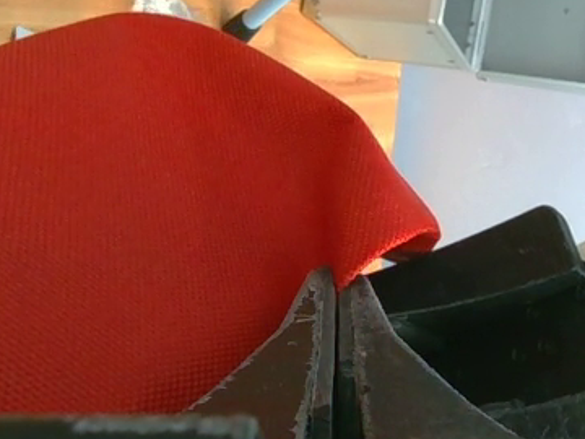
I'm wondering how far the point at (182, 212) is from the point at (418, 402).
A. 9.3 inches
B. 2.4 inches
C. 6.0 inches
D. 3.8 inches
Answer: D. 3.8 inches
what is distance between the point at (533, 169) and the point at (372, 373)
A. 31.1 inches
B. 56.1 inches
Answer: A. 31.1 inches
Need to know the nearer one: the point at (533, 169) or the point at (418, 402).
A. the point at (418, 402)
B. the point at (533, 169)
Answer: A. the point at (418, 402)
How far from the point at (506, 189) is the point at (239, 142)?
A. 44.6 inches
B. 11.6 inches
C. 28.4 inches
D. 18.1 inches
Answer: C. 28.4 inches
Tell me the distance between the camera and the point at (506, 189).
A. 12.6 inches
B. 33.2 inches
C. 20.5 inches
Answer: B. 33.2 inches
